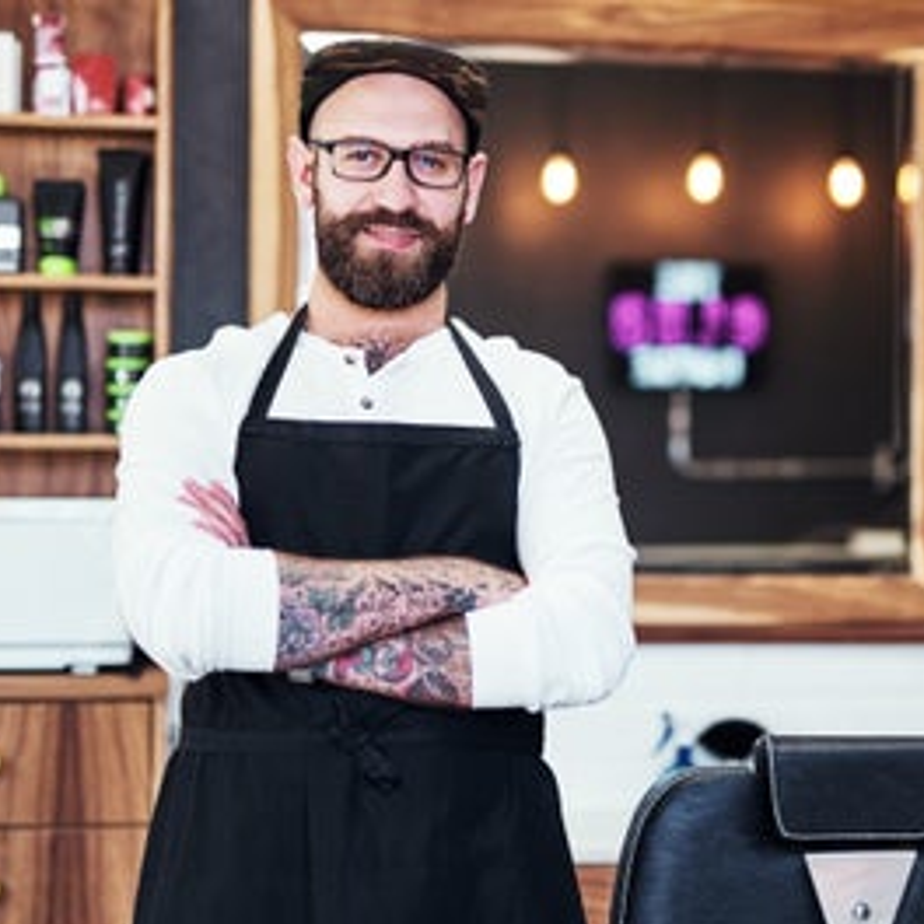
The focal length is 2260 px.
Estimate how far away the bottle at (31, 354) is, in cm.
412.9
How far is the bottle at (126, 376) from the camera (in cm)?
410.5
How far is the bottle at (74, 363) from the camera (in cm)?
414.1
